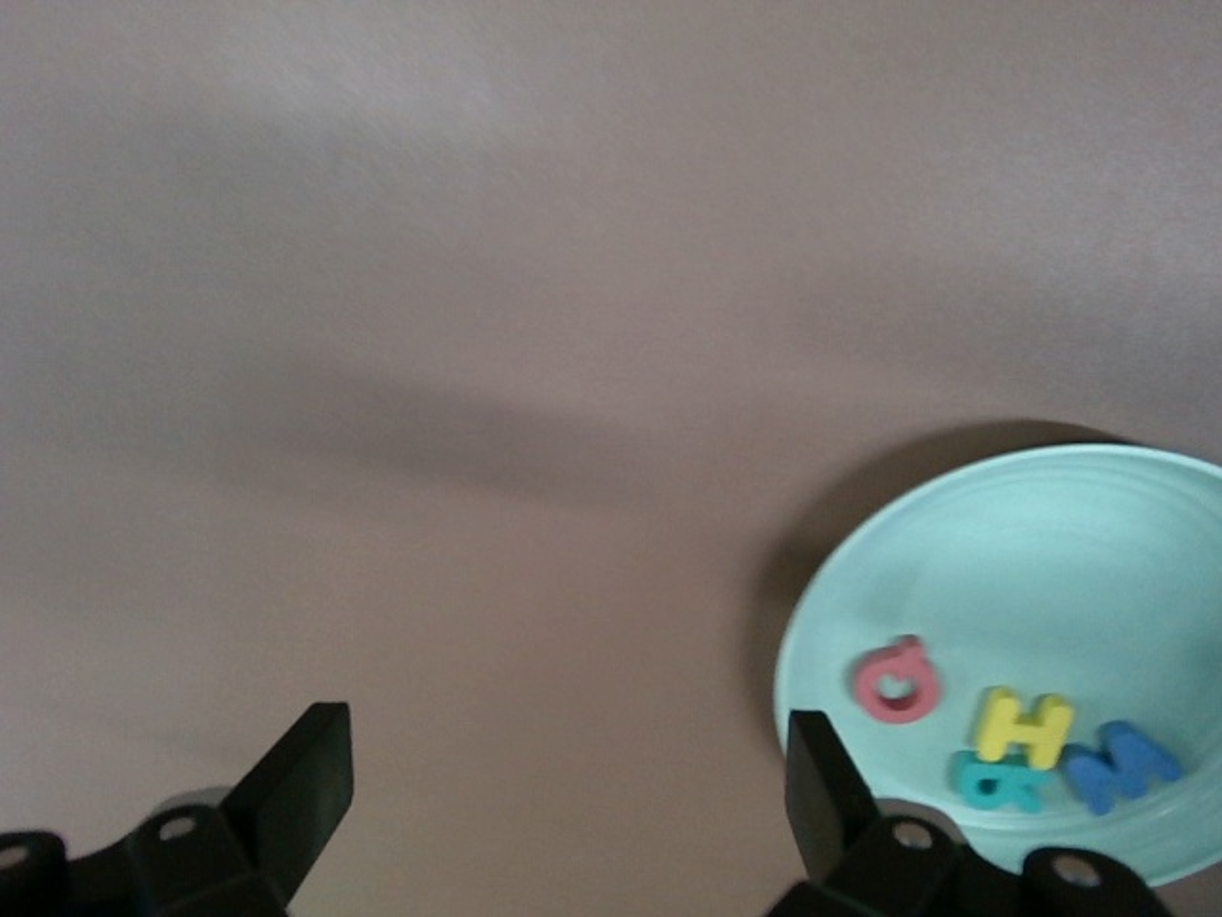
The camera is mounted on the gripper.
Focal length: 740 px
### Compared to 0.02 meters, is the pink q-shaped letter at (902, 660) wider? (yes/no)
Yes

